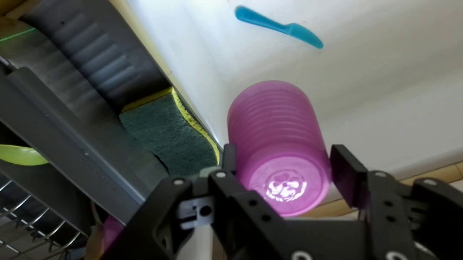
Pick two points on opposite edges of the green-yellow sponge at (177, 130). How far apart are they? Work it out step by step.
Real size ≈ 6.8 cm
Endpoints: (151, 151), (193, 118)
Apparent size = sqrt((193 - 151)^2 + (151 - 118)^2) = 53 px
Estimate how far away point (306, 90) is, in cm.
54.6
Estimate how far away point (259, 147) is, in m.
0.149
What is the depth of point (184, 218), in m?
0.115
